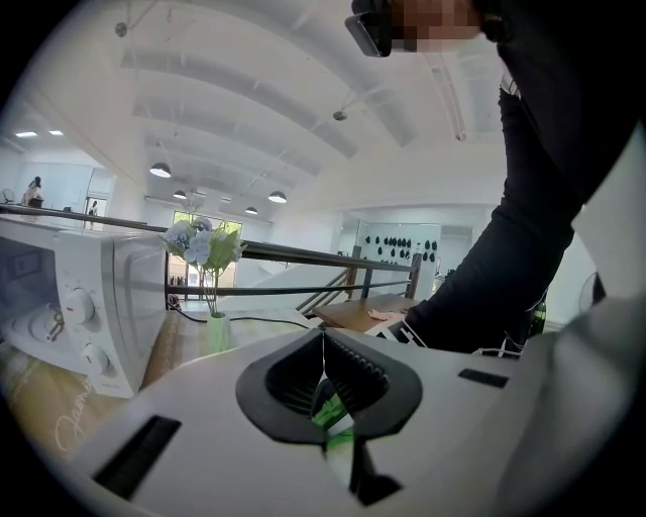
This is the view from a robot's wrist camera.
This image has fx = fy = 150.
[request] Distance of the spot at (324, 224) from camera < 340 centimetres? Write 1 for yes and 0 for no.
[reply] 0
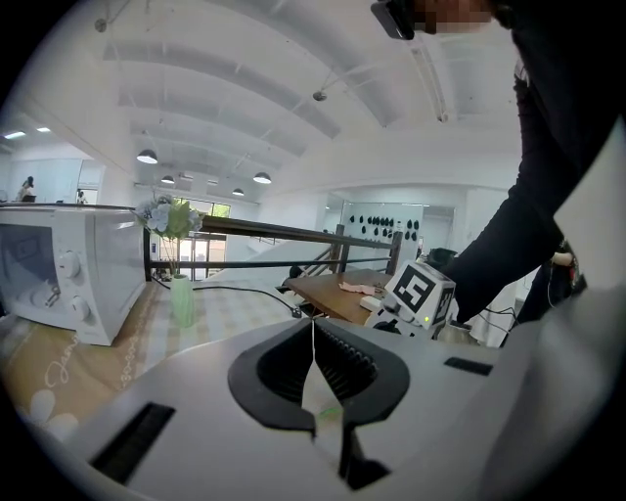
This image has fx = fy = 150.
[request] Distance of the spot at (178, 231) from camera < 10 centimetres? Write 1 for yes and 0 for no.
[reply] 0
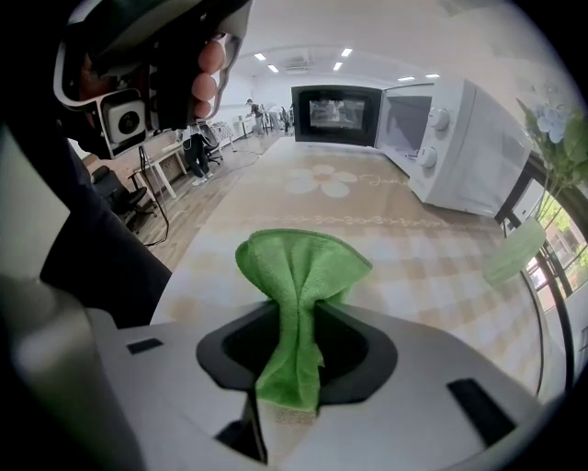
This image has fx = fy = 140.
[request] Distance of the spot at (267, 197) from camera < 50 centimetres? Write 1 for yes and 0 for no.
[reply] 1
